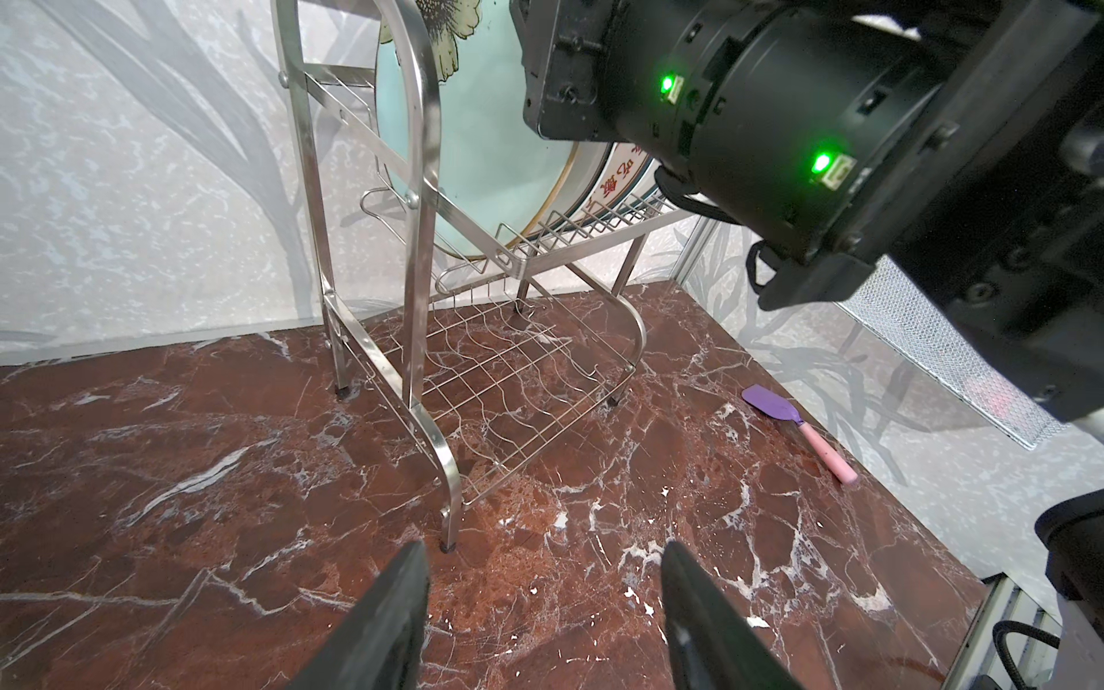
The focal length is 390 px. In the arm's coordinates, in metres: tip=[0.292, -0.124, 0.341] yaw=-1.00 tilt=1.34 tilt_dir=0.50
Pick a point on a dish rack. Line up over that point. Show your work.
Dish rack: pixel (420, 269)
Going straight down, the gripper lands: below the image
Gap right in the image ≈ -0.068 m
Gap up in the image ≈ 0.175 m
Image right, in the arm's axes = (cos(yaw), sin(yaw)) = (cos(-1.00), sin(-1.00)) = (0.540, -0.841)
Image up, in the arm's axes = (-sin(yaw), cos(yaw)) = (0.841, 0.540)
Move = gap right × image right + gap up × image up = -0.068 × (0.540, -0.841) + 0.175 × (0.841, 0.540) = (0.110, 0.152) m
New position = tip + move = (0.292, -0.124) + (0.110, 0.152) = (0.402, 0.028) m
Length of the move = √(0.110² + 0.152²) = 0.188 m
Lined up before moving (within 0.02 m)? 0.188 ≥ 0.02, so no
